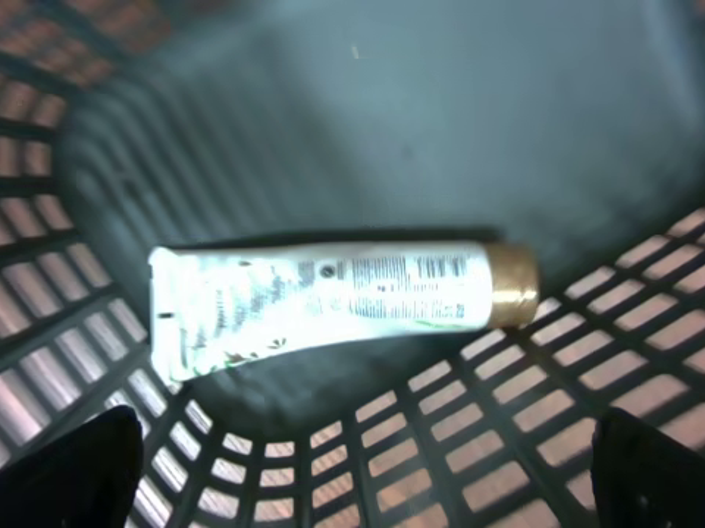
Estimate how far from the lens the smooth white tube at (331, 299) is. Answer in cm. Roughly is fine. It's about 25 cm away.
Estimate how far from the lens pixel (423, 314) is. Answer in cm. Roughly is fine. It's about 25 cm away.
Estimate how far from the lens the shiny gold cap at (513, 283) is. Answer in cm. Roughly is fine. It's about 25 cm away.
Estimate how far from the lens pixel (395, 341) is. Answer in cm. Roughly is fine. It's about 30 cm away.
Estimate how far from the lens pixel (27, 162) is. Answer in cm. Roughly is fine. It's about 23 cm away.
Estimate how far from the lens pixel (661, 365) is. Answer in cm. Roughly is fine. It's about 20 cm away.
